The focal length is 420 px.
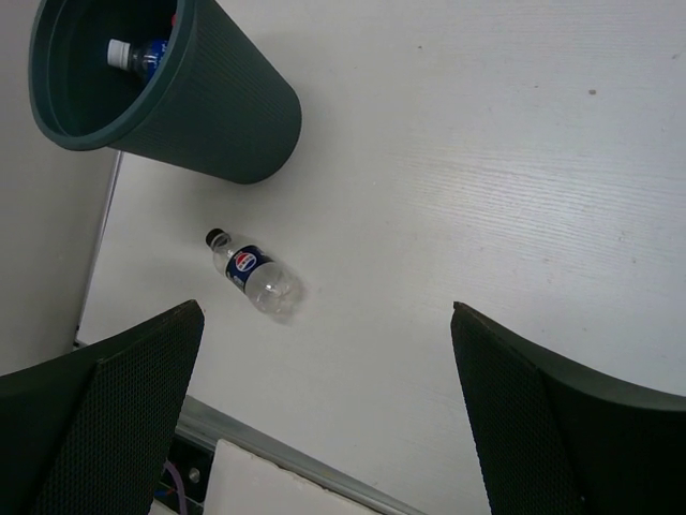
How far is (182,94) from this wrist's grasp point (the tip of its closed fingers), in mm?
328

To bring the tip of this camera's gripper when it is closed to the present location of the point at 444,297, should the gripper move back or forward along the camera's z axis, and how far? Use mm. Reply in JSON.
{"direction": "forward", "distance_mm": 322}

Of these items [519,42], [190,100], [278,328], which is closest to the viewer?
[190,100]

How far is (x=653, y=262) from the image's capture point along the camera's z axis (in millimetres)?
390

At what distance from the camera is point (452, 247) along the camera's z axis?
18.65 inches

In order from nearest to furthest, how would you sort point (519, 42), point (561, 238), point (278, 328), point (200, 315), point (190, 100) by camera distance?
point (200, 315) → point (190, 100) → point (561, 238) → point (519, 42) → point (278, 328)

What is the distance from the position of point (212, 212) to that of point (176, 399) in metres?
0.542

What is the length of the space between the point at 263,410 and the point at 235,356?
0.084 meters

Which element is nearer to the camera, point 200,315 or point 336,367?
point 200,315

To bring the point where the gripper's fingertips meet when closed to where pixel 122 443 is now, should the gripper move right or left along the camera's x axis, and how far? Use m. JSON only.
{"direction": "left", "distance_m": 0.045}

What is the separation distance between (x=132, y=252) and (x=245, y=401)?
1.092 feet

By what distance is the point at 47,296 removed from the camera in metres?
0.756

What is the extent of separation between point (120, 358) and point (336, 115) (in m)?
0.516

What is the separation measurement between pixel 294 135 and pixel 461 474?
46.2 centimetres

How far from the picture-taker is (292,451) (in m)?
0.534

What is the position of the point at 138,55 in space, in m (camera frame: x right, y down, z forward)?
(-0.247, -0.252, 0.501)

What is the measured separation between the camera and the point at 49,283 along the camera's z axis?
75.6 cm

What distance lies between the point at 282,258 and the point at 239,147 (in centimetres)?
15.4

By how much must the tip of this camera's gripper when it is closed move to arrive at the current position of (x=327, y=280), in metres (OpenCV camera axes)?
(-0.014, 0.005, 0.389)

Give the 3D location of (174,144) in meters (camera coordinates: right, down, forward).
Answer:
(-0.177, -0.125, 0.438)

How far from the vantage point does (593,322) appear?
40.6 cm

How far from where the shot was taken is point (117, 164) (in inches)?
30.21

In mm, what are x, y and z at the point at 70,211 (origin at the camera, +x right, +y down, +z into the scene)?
(-502, -96, 764)

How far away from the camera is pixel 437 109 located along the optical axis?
0.500 meters

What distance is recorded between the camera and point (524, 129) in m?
0.454

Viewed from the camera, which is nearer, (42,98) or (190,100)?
(190,100)

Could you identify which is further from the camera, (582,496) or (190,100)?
(190,100)
